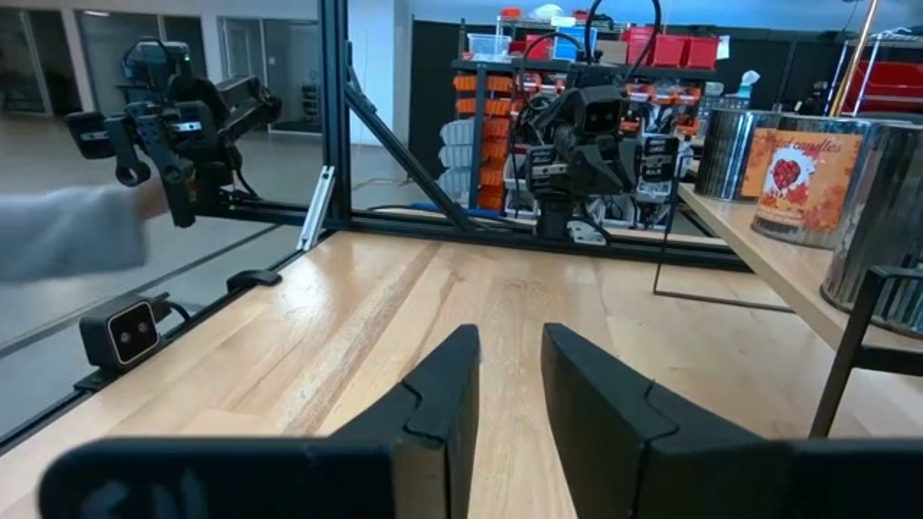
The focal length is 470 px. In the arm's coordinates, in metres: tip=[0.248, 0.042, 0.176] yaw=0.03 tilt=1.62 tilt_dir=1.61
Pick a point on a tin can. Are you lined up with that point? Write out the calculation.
Tin can: pixel (726, 182)
Spot straight below the gripper: below the image
Gap right in the image ~ 0.254 m
Gap up in the image ~ 0.372 m
Image right, in the arm's axes = (cos(yaw), sin(yaw)) = (cos(0.03), sin(0.03)) = (1.000, 0.030)
Image up, in the arm's axes = (-sin(yaw), cos(yaw)) = (-0.030, 1.000)
Move = gap right * image right + gap up * image up = 0.254 * (1.000, 0.030) + 0.372 * (-0.030, 1.000) = (0.243, 0.380) m
Target = tip + move = (0.248, 0.042) + (0.243, 0.380) = (0.491, 0.422) m
Distance to move = sqrt(0.243**2 + 0.380**2) = 0.451 m
Lined up (within 0.02 m)? 0.451 >= 0.02, so no
